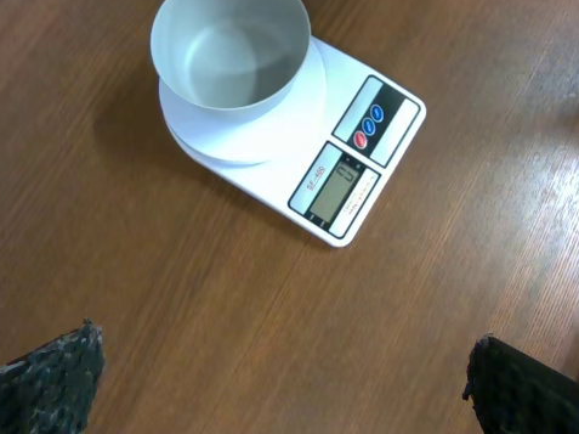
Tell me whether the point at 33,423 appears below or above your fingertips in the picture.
below
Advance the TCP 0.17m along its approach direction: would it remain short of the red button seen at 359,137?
yes
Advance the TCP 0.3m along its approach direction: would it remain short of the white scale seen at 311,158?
no
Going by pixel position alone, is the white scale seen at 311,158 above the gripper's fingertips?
yes
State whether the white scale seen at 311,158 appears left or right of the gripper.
right
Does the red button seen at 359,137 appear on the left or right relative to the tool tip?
right
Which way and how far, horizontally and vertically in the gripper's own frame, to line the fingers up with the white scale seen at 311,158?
0.017m right, 0.033m down
